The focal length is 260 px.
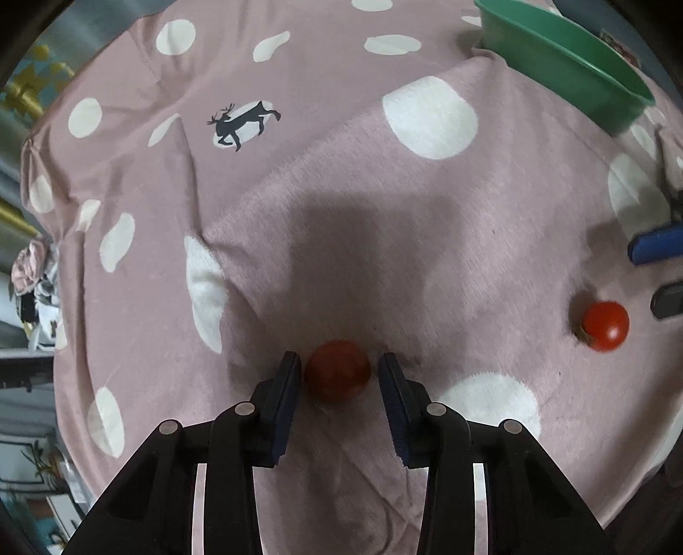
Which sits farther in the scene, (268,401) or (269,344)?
(269,344)

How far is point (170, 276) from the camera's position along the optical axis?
175 millimetres

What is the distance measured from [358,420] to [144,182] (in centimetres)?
32.3

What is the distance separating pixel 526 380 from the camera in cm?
10.4

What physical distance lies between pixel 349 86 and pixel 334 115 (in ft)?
0.156

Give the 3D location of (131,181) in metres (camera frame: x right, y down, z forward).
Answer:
(-0.267, -0.142, 0.238)

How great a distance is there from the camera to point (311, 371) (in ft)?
0.364

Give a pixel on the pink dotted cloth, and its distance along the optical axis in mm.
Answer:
(384,192), 141 mm

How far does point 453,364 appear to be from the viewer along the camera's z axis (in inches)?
4.59

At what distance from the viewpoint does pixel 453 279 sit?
0.126 m

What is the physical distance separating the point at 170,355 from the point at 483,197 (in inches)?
9.03

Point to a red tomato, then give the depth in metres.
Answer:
[337, 369], 0.109 metres

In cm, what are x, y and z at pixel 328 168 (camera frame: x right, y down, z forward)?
(-0.6, -7.1, 14.0)

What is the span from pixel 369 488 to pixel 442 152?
0.190 metres

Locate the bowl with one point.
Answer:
(576, 73)

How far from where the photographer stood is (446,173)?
13.6 cm

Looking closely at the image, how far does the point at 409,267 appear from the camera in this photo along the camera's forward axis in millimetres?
133

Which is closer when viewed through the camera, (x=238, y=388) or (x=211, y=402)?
(x=238, y=388)

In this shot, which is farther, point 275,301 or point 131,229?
point 131,229

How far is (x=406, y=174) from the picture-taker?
14.0 cm
